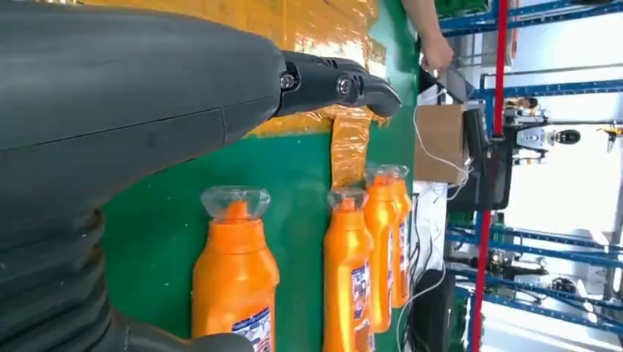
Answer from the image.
The estimated depth of point (112, 270) from the camera is twenty-three centimetres.
The camera is separated from point (216, 270) by twenty-seven centimetres.
The camera is separated from point (232, 287) by twenty-seven centimetres.
